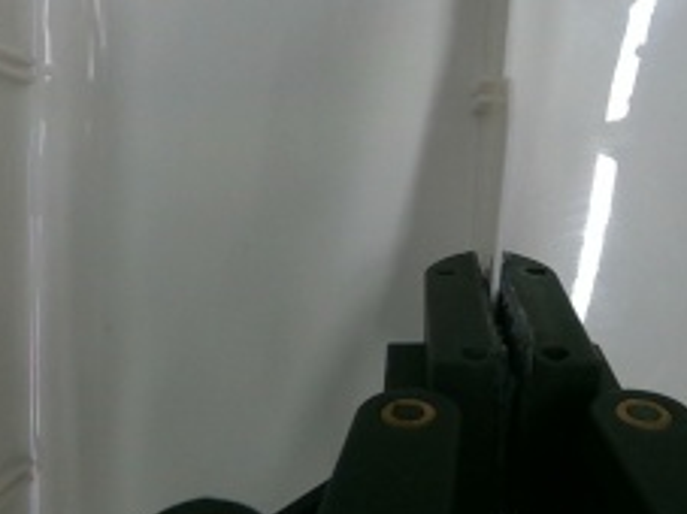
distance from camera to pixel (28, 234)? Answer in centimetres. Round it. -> 13 cm
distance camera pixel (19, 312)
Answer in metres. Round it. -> 0.13 m
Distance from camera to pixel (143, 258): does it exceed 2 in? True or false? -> True
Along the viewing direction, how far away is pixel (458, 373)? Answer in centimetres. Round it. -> 8 cm
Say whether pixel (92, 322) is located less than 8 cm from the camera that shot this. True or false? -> False
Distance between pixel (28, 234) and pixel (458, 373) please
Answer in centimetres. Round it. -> 9 cm
